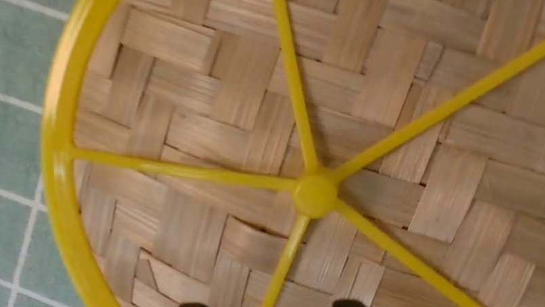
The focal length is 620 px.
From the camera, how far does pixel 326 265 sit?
20.8cm

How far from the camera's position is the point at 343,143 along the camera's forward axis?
200mm

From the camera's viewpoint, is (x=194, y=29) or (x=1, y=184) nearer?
(x=194, y=29)

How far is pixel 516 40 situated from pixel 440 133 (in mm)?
34

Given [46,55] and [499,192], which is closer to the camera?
[499,192]

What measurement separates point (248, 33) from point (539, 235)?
0.371ft

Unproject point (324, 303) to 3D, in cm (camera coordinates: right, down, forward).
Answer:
(1.8, 5.2, 21.3)

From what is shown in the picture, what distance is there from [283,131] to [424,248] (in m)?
0.06

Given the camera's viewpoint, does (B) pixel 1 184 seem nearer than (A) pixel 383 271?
No

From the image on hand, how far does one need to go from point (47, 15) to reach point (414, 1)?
0.14 meters

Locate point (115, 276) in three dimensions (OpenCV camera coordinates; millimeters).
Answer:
(-61, 48, 235)

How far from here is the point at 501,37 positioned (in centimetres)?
18.9

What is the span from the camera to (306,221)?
0.668 feet

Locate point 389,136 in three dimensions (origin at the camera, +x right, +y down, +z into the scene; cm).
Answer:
(3.7, -0.5, 19.7)

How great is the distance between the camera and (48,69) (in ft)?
0.82

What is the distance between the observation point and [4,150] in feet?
0.85

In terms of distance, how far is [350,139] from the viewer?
20.0 cm

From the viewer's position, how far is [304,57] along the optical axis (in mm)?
202

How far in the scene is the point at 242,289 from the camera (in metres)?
0.22

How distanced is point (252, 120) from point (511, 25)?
0.275ft
